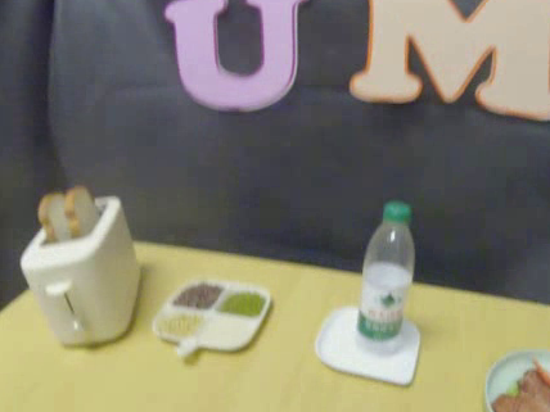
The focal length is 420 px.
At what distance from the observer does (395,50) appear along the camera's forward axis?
0.609m

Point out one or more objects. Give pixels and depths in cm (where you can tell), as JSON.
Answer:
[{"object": "cream-coloured toaster", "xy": [84, 281], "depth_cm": 51.1}, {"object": "white square coaster", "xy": [370, 348], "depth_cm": 50.2}, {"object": "clear plastic water bottle", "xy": [386, 281]}, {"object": "small white divided dish", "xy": [212, 315], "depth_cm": 58.7}]

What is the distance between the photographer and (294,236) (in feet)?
2.598

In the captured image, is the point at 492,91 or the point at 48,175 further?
the point at 48,175

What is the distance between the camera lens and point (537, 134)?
0.558m

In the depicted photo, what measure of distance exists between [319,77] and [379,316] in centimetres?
44.7

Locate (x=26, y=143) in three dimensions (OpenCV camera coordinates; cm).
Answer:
(-59.4, -21.8, 88.6)

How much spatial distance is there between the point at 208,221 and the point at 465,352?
22.09 inches

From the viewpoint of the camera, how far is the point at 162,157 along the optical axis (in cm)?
83.4

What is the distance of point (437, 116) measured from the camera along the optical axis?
24.33 inches

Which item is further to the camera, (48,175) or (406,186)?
(48,175)

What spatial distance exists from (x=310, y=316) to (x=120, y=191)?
559mm

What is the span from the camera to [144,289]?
0.689m

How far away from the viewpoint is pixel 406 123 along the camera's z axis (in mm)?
642

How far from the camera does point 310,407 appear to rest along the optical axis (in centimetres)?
42.6

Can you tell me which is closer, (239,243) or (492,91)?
(492,91)

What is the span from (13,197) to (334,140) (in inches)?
30.26

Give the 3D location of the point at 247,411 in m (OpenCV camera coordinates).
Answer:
(-0.038, 0.265, 0.426)
